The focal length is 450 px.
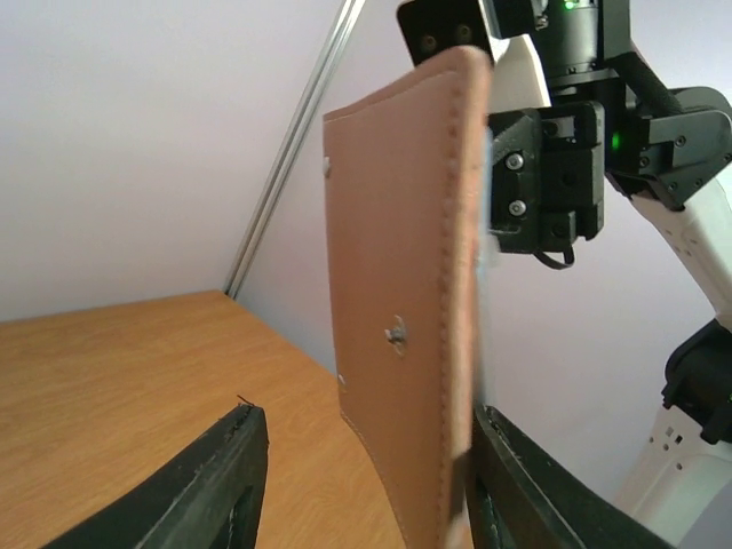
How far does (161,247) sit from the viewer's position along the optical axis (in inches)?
30.81

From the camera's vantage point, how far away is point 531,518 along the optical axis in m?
0.063

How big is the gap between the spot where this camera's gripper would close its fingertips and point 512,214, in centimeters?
14.3

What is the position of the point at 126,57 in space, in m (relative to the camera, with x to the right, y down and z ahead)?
(-0.301, -0.272, 0.565)

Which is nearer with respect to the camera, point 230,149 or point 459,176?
point 459,176

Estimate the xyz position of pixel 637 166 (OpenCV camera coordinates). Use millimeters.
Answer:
(167, -64, 270)

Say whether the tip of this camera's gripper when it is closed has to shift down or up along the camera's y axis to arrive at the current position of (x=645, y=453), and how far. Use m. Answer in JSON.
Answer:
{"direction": "down", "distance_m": 0.143}

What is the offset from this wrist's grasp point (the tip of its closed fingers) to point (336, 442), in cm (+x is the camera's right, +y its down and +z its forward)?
(-4.0, 23.2, 59.8)

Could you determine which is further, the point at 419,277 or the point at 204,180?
the point at 204,180

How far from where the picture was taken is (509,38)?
0.203 meters

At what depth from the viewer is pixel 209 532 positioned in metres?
0.070

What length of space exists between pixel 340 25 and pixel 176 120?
1.236 ft

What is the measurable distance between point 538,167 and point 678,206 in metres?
0.155

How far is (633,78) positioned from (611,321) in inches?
21.54

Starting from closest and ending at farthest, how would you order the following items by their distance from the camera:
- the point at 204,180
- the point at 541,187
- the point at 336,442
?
1. the point at 541,187
2. the point at 336,442
3. the point at 204,180

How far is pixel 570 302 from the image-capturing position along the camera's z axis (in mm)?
735

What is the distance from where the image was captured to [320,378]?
841 millimetres

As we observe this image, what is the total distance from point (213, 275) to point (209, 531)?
0.916m

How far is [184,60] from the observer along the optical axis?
634 millimetres

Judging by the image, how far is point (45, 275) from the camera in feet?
2.049

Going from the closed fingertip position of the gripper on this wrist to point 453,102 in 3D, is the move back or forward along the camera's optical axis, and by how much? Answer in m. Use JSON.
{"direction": "back", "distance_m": 0.023}

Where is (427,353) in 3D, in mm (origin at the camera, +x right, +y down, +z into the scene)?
(13, 17, 90)

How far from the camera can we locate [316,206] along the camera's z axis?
91.4cm

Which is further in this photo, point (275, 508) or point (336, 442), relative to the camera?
point (336, 442)

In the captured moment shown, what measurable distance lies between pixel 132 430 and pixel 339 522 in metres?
0.278

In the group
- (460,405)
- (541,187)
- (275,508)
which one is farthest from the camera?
(275,508)

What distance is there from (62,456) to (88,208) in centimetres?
33.5
